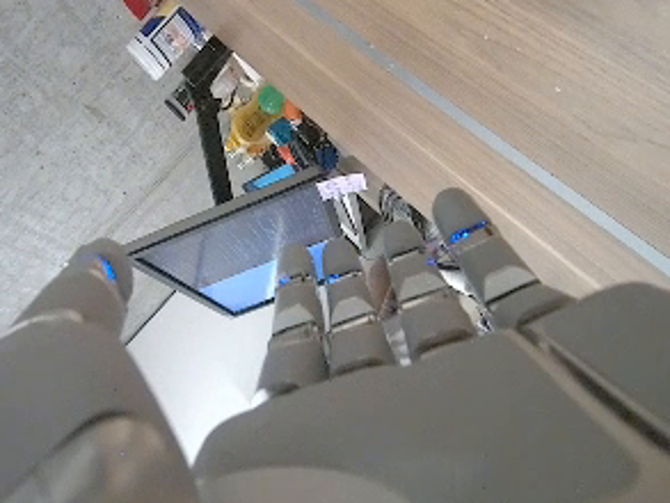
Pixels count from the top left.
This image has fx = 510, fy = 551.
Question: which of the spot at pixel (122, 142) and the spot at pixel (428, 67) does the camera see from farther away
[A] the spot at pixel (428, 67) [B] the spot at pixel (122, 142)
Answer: B

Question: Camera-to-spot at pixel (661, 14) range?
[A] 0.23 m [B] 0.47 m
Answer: A

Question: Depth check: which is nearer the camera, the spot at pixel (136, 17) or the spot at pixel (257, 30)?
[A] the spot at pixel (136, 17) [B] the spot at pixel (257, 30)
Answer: B

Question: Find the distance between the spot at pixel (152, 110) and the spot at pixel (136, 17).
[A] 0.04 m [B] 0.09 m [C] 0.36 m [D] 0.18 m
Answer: C

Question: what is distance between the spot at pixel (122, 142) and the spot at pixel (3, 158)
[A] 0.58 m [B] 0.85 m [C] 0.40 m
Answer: C

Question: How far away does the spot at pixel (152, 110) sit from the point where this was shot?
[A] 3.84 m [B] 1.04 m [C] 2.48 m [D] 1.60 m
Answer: D

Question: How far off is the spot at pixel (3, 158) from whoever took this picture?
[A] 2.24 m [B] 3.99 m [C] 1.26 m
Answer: C

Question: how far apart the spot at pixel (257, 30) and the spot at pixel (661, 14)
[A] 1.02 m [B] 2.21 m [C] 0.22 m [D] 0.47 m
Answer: D

